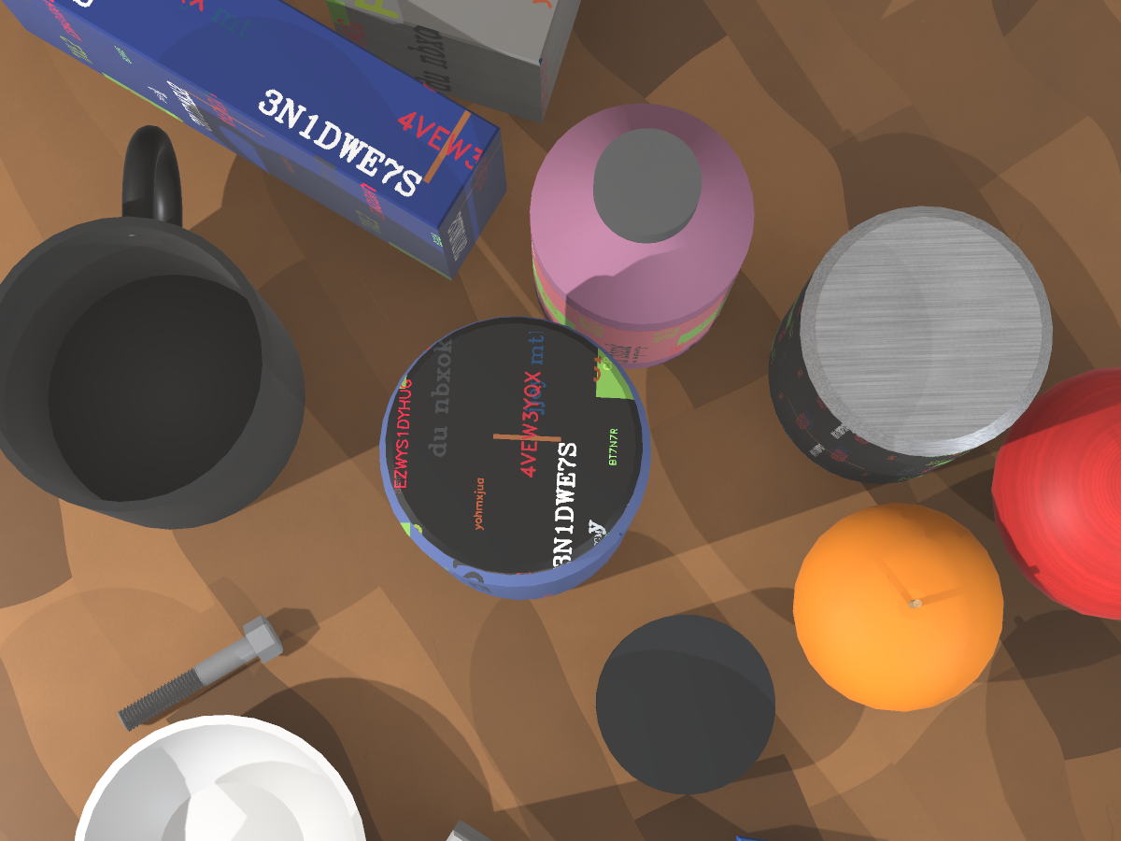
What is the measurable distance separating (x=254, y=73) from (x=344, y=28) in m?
0.056

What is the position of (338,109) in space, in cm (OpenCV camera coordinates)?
(-6.7, -9.4, 69.0)

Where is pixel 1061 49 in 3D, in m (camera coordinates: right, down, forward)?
(0.172, -0.128, 0.787)

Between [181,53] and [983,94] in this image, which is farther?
[983,94]

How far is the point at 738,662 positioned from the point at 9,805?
24.6cm

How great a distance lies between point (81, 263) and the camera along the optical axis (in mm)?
722

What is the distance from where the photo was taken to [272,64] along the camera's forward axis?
69.1 cm

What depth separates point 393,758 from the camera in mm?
761

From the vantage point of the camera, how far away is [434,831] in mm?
758

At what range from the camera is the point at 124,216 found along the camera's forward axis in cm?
70.2

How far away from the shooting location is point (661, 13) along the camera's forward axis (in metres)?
0.788

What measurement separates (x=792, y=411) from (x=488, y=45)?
15.0 cm

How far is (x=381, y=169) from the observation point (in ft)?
2.256

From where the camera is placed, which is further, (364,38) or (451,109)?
(364,38)

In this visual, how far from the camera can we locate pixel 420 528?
617 mm

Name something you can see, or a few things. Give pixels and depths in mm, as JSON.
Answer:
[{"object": "bolt", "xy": [206, 672], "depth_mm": 754}, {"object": "cap", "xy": [686, 704], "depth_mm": 741}]

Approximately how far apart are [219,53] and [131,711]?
0.219 metres
